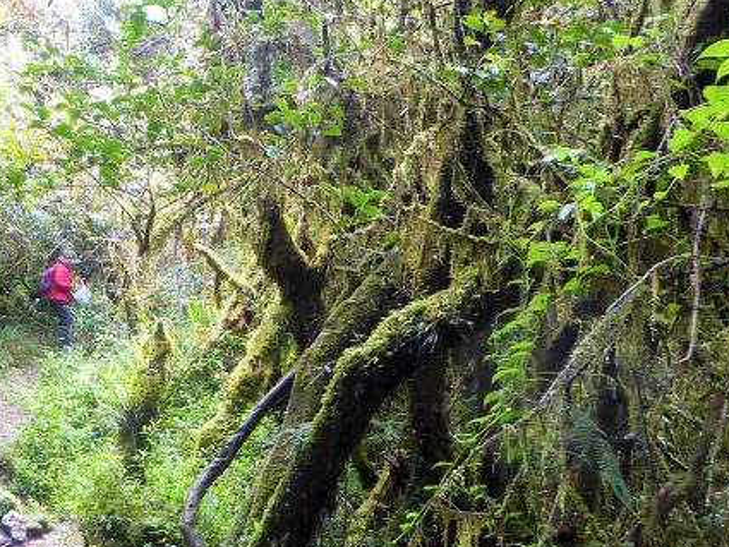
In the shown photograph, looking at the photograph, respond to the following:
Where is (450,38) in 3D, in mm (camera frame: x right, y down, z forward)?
(416, -1202, 4699)

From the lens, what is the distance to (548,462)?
3280mm

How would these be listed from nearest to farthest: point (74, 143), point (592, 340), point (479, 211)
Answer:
point (592, 340), point (479, 211), point (74, 143)

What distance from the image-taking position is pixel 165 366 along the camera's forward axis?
9.67 meters

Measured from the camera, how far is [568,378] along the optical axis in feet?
10.7

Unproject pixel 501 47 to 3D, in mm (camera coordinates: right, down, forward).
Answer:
(581, -985, 4029)

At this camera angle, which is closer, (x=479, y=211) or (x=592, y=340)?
(x=592, y=340)

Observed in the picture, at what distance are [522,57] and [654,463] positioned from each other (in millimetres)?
1862

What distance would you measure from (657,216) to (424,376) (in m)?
1.56

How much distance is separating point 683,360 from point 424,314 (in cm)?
146

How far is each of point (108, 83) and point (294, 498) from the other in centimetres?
308

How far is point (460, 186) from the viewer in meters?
4.38

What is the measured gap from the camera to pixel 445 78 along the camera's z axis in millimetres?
4335

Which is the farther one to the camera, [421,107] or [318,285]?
[318,285]

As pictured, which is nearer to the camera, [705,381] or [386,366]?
[705,381]

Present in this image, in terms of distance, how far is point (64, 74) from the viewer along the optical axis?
246 inches

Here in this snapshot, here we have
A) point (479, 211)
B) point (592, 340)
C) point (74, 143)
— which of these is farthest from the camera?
point (74, 143)

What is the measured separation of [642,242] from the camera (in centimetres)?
351

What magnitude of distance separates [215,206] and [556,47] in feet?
10.7

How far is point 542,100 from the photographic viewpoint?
4051 millimetres

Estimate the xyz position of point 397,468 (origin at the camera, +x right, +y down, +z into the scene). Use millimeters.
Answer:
(163, 1078, 4688)

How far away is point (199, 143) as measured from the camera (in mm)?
5470

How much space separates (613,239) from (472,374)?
1422mm
